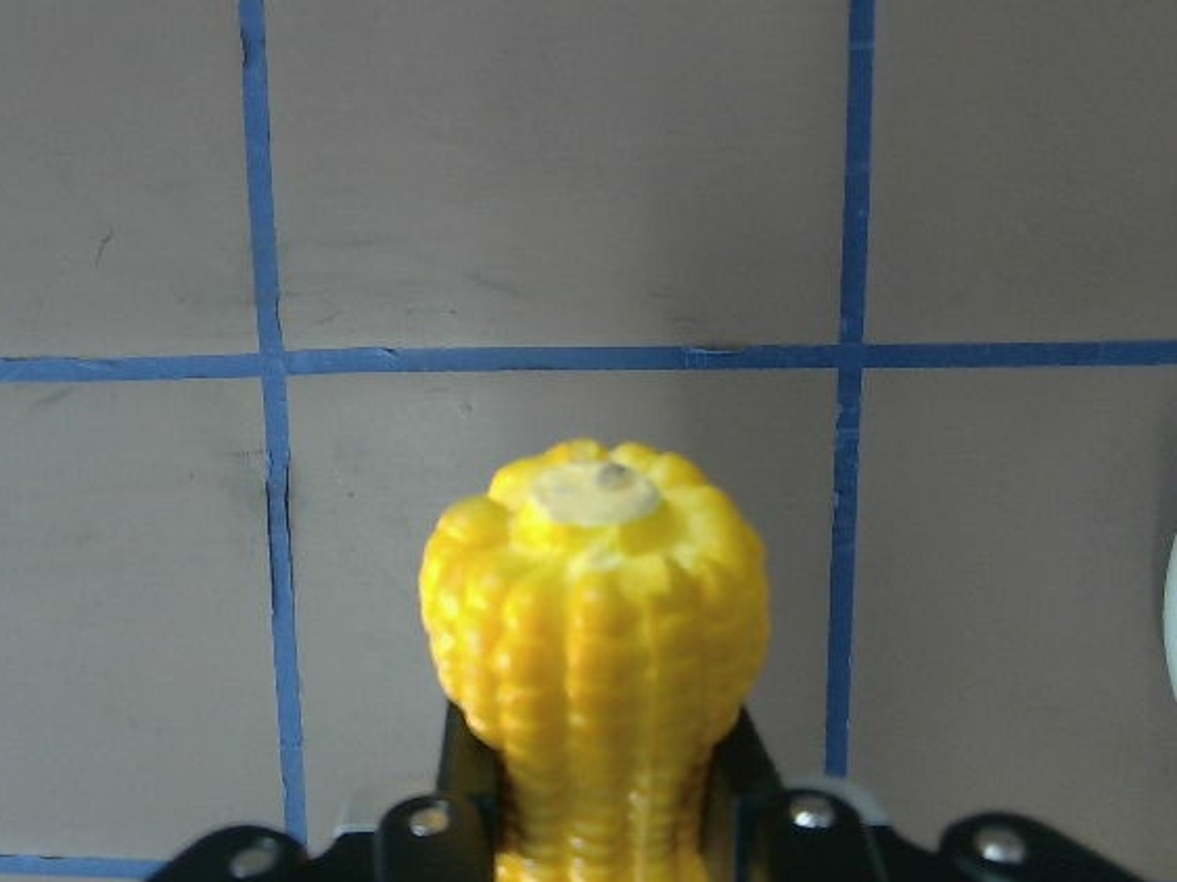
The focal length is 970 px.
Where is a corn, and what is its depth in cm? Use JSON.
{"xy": [594, 594], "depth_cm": 12.1}
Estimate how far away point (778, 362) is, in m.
0.393
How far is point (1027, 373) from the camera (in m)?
0.387
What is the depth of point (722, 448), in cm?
39.9
